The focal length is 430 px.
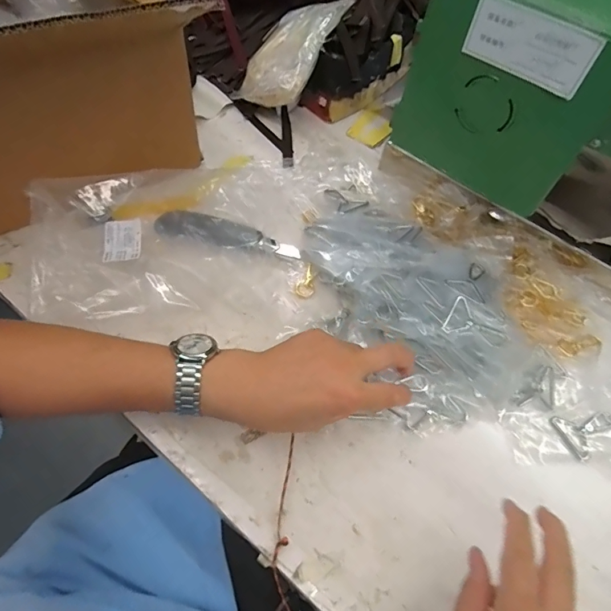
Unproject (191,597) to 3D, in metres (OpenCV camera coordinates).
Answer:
(-0.105, 0.270, 0.401)

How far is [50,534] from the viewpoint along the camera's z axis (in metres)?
0.425

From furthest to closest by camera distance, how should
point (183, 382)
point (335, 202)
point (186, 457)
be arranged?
point (335, 202) > point (186, 457) > point (183, 382)

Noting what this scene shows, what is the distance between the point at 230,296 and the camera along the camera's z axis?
48.2cm

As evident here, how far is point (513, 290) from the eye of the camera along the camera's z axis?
521 millimetres

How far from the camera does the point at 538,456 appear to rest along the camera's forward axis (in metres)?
0.441

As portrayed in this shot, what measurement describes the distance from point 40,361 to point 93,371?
0.040 metres

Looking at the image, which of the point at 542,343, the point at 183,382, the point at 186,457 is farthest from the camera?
the point at 542,343

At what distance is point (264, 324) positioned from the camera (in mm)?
483

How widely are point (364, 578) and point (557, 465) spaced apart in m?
0.225

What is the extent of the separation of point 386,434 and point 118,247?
34.3 centimetres

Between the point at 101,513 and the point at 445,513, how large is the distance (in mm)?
337

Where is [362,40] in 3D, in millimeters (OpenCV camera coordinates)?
(87, -406, 664)

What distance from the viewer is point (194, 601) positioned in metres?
0.399

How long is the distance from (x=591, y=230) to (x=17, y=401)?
0.636 m

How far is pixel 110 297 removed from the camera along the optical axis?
1.550 feet

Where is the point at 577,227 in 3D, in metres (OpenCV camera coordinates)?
(0.330, -0.095, 0.526)

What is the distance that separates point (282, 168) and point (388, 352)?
0.352 m

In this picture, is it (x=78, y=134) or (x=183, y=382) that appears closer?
(x=183, y=382)

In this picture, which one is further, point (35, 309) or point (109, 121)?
point (109, 121)

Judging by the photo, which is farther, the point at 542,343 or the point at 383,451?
the point at 542,343

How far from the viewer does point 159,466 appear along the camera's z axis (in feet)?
1.505

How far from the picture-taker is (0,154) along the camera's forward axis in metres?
0.489
